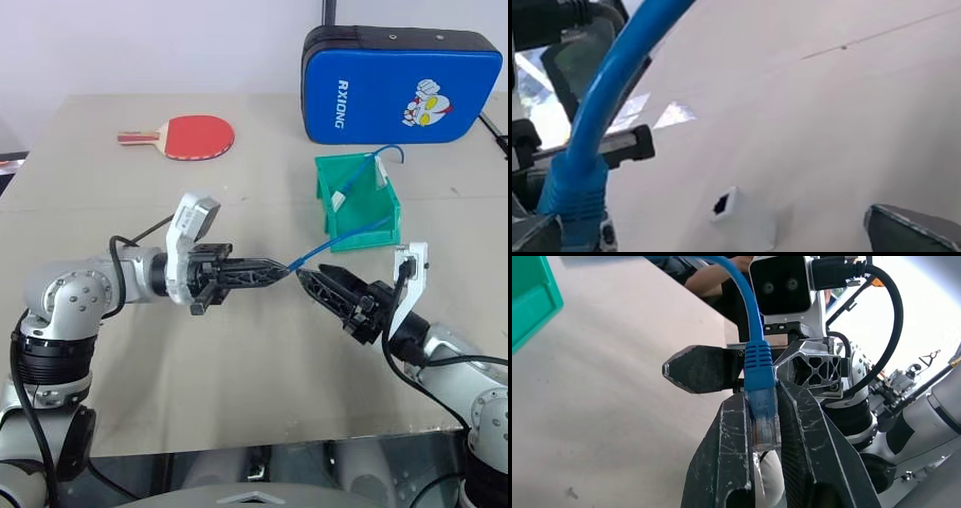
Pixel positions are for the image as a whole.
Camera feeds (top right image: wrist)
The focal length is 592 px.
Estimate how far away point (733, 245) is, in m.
0.330
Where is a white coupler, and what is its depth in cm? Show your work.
Location: (743, 220)
Edge pixels: (730, 244), (761, 203)
Apparent size = √((761 - 730)² + (244 - 203)²) = 51 px
Physical size ≈ 2.6 cm
Distance from the camera = focal length · physical size / apparent size = 592 · 2.6 / 51 = 30.2 cm
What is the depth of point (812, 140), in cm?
33.8
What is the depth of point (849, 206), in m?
0.273
